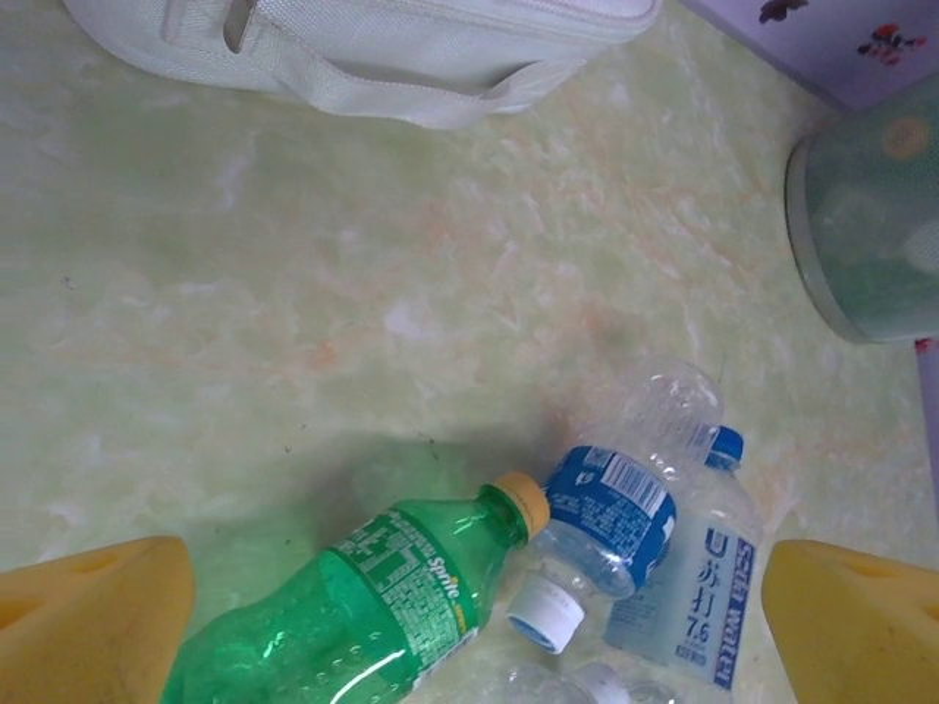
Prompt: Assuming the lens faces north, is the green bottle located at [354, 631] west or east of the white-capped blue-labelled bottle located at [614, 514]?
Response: west

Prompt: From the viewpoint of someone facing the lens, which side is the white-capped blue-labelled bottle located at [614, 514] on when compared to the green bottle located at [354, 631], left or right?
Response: left

